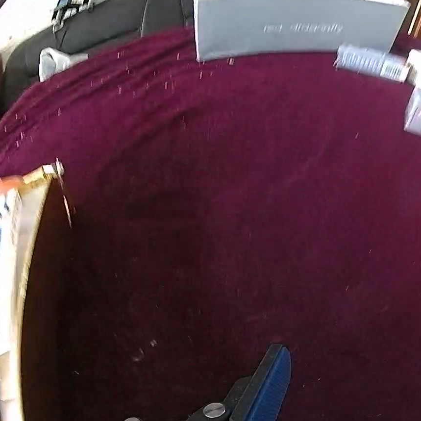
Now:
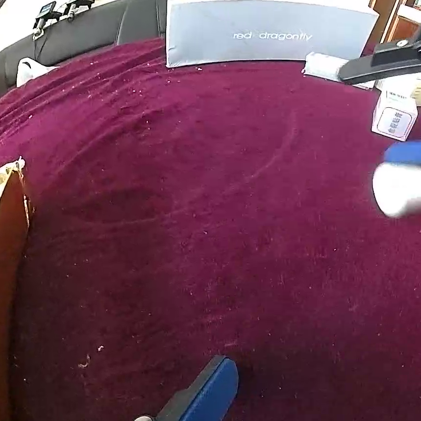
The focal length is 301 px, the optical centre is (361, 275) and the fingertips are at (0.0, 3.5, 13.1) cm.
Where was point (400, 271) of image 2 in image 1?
out of view
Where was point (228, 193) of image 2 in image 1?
[268, 193]
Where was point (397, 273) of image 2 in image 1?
out of view
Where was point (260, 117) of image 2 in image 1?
[296, 114]
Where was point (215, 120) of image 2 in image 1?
[251, 118]
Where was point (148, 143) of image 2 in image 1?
[185, 141]
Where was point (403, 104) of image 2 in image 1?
out of view
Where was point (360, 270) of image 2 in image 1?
[393, 271]
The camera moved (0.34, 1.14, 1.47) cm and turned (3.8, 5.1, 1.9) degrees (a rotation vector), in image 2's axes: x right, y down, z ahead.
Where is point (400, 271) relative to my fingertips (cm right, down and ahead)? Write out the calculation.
Same point in image 1: out of view, so can't triangulate
Estimated depth ~ 17.0 cm
Right of the camera = (x - centre x) * depth / focal length = (400 - 361) * 17.0 / 301 = 2.2 cm
Down from the camera = (y - centre y) * depth / focal length = (271 - 275) * 17.0 / 301 = -0.2 cm
Offset = (right, down, depth) - fingertips = (2.2, -0.2, 17.0) - (0.0, 3.5, 13.1) = (2.2, -3.7, 3.9) cm
Between the fingers? no
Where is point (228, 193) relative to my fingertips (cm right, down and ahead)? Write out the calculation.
Same point in image 1: (268, 193)
Lens distortion: too large to triangulate
Estimated depth ~ 16.7 cm
Right of the camera ~ -8.2 cm
Down from the camera ~ -5.0 cm
Offset = (right, down, depth) - fingertips = (-8.2, -5.0, 16.7) - (0.0, 3.5, 13.1) = (-8.2, -8.5, 3.6) cm
Between the fingers? no
